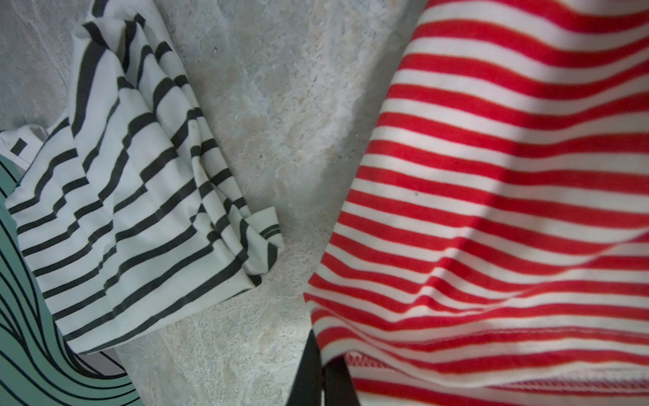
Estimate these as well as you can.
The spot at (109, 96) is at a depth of 12 cm.
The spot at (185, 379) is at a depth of 19 cm.
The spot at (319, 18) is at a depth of 10 cm.
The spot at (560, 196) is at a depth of 8 cm.
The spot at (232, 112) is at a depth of 12 cm.
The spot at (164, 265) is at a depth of 13 cm.
